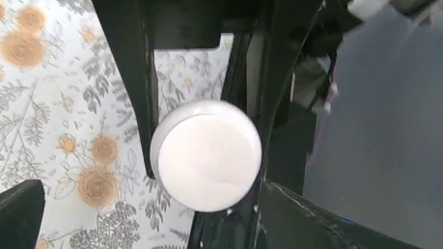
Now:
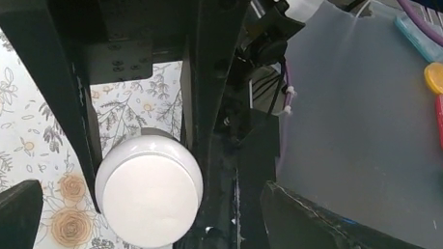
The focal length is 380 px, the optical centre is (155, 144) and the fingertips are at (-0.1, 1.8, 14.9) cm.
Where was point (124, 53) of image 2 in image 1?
[194, 17]
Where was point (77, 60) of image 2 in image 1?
[146, 18]
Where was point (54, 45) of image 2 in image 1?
out of view
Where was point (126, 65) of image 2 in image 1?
[193, 30]
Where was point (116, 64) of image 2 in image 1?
[183, 28]
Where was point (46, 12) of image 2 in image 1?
out of view
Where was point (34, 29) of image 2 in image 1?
out of view
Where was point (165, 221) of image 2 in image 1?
[220, 185]
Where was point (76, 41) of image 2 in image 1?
out of view
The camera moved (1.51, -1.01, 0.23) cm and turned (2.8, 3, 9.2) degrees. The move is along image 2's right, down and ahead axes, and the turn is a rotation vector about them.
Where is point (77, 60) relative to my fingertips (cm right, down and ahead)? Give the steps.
In image 1: (146, 18)
Lens distortion: small
Without the rotation = (146, 18) rotated by (-2.8, -3, -9.2) degrees = (108, 42)
Shift in x = 108 - 77 = 31 px
Pixels from centre = 108 - 155 = -47 px
Depth = (focal length × move right - pixels from centre × move ahead) / shift = (380 × 1.51 - (-47) × 0.23) / 31 = (573.8 - (-10.81)) / 31 = 584.61 / 31 = 18.9 cm
Right of the camera = (x - centre x) × depth / focal length = (77 - 155) × 18.9 / 380 = -3.9 cm
Down from the camera = (y - centre y) × depth / focal length = (60 - 144) × 18.9 / 380 = -4.2 cm
From the fingertips = (right, down, depth) - fingertips = (-3.9, -4.2, 18.9) - (-0.1, 1.8, 14.9) = (-3.8, -6.0, 4.0) cm
Would closing now pinch that exact spot? no
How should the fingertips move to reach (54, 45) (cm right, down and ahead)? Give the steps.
In image 1: out of view, so can't triangulate
Estimated depth ≈ 15.3 cm
Right of the camera = (x - centre x) × depth / focal length = (54 - 155) × 15.3 / 380 = -4.1 cm
Down from the camera = (y - centre y) × depth / focal length = (45 - 144) × 15.3 / 380 = -4.0 cm
From the fingertips = (right, down, depth) - fingertips = (-4.1, -4.0, 15.3) - (-0.1, 1.8, 14.9) = (-4.0, -5.8, 0.4) cm
Would closing now pinch that exact spot? no
